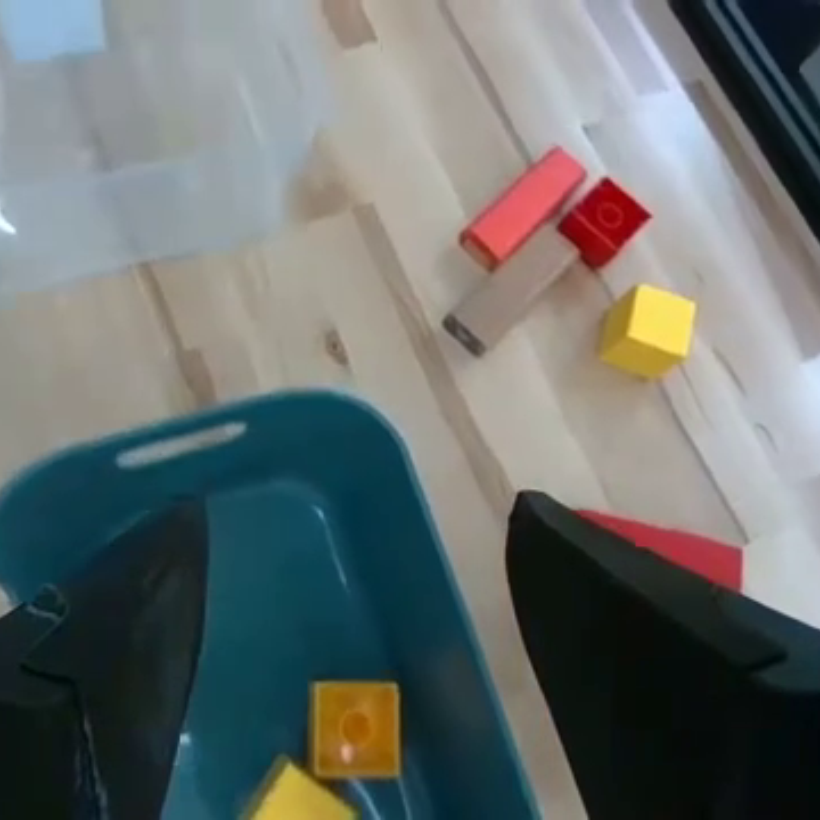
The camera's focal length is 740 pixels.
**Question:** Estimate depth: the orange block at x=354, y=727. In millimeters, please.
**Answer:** 275mm from the camera.

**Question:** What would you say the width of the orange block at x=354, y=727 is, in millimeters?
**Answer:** Maybe 33mm.

